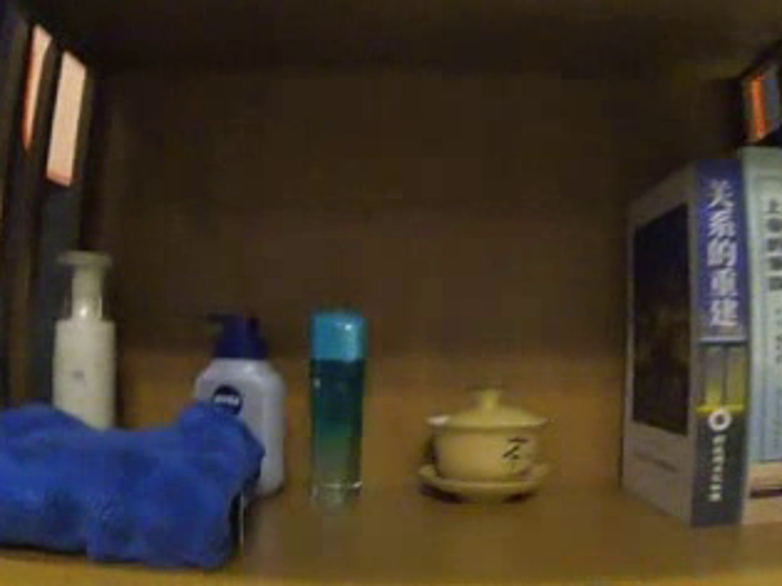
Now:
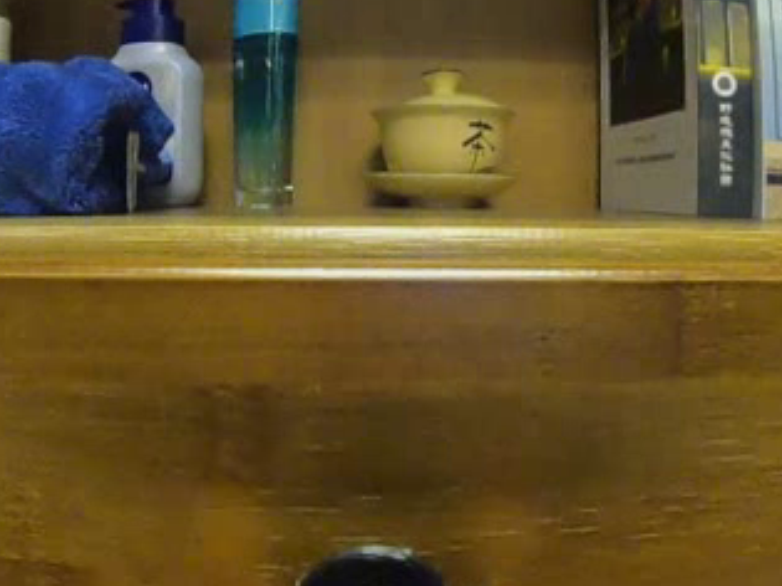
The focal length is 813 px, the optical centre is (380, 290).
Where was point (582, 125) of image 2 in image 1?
[608, 409]
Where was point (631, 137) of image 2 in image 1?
[647, 438]
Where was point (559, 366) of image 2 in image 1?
out of view
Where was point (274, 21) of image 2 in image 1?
[346, 348]
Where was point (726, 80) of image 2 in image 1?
[721, 417]
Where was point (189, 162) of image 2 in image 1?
[273, 453]
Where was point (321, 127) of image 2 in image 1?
[383, 420]
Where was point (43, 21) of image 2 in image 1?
[138, 301]
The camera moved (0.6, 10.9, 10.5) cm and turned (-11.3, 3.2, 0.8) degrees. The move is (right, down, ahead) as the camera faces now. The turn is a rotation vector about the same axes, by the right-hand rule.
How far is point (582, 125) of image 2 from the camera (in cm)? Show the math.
Same point in image 1: (608, 409)
Lens distortion: too large to triangulate
Depth ~ 54.6 cm
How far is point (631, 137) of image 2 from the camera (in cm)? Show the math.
Same point in image 1: (647, 438)
Lens distortion: too large to triangulate
Depth ~ 46.8 cm
